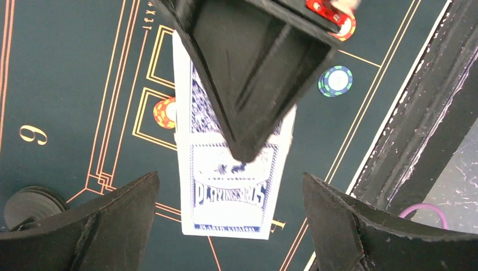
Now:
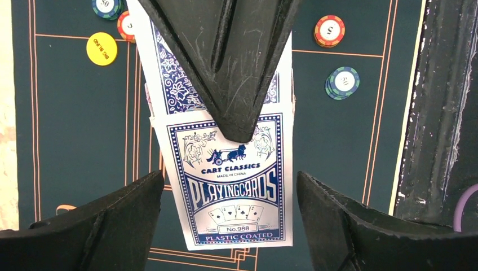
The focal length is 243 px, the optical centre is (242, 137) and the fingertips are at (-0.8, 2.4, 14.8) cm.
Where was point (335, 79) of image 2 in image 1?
[329, 75]
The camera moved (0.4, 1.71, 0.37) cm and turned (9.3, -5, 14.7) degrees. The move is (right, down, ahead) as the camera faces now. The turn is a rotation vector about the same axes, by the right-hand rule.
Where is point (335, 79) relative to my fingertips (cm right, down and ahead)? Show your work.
Match in image 1: (329, 75)
Lens distortion: small
Without the rotation = (329, 75) rotated by (-9.3, 5, -14.7) degrees = (336, 92)
Disparity in y = 92 − 79 = 13 px
Pixels from centre = 92 − 137 = -45 px
Depth = (focal length × move down − pixels from centre × move ahead) / disparity = (243 × 1.71 − (-45) × 0.37) / 13 = (415.53 − (-16.65)) / 13 = 432.18 / 13 = 33.2 cm
Right of the camera = (x − centre x) × depth / focal length = (335 − 242) × 33.2 / 243 = 12.7 cm
Down from the camera = (y − centre y) × depth / focal length = (79 − 137) × 33.2 / 243 = -7.9 cm
From the fingertips = (right, down, depth) − fingertips = (12.7, -7.9, 33.2) − (-0.8, 2.4, 14.8) = (13.5, -10.3, 18.4) cm
Between the fingers? no
